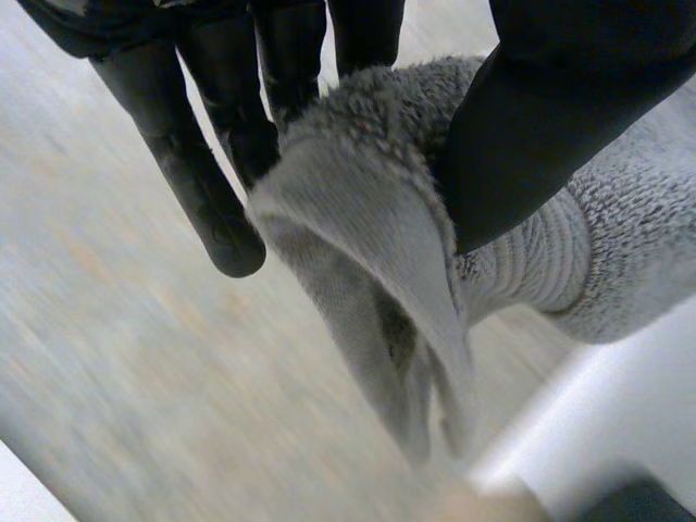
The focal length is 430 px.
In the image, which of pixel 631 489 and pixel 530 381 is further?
pixel 530 381

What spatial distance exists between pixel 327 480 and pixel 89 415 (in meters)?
0.325

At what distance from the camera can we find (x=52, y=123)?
0.592 metres

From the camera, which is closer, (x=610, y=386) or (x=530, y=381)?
(x=610, y=386)

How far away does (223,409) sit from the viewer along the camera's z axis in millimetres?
572

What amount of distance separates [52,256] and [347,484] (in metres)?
0.505

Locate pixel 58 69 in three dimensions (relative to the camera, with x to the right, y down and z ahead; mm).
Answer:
(-413, -278, 601)

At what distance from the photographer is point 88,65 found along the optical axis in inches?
23.76

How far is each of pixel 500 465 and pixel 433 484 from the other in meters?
0.095

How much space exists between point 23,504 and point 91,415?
111 mm

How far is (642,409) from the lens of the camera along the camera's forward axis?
0.456 m

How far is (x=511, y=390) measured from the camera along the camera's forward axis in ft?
2.015

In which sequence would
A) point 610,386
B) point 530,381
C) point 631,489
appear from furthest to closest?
point 530,381, point 610,386, point 631,489

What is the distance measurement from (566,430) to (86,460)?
61.2cm

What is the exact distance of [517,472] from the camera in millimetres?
540

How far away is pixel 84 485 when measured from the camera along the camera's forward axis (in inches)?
21.41

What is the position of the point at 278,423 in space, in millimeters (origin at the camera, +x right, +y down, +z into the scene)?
(-95, 216, 577)

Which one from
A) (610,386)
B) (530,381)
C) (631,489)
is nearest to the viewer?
(631,489)

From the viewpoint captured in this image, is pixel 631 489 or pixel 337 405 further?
pixel 337 405

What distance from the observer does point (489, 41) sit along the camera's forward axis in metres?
0.676

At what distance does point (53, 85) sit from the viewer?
598 mm

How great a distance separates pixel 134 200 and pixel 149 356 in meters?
0.215

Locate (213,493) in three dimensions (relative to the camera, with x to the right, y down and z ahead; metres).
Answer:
(-0.179, 0.302, 0.559)
